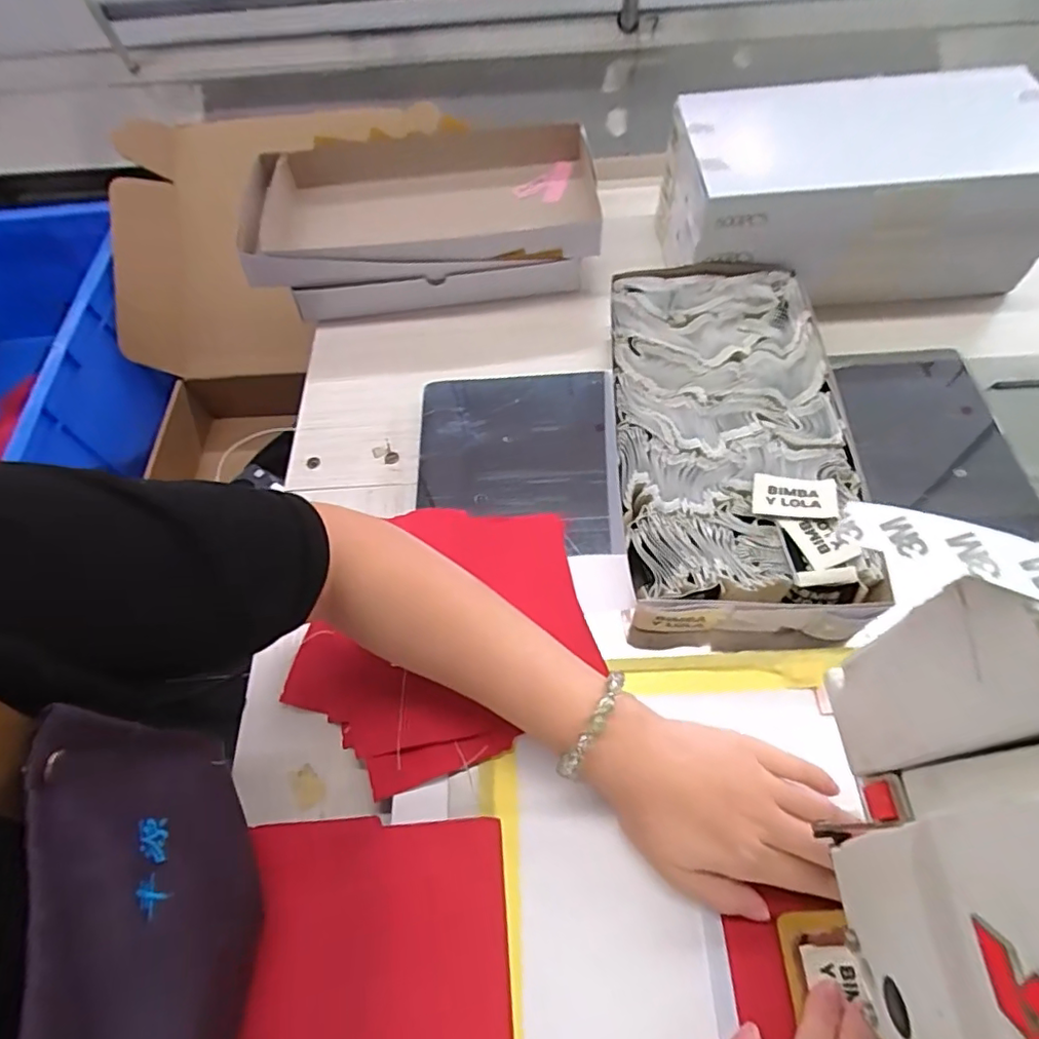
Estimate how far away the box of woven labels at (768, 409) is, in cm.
45.2
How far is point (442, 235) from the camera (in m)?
0.560
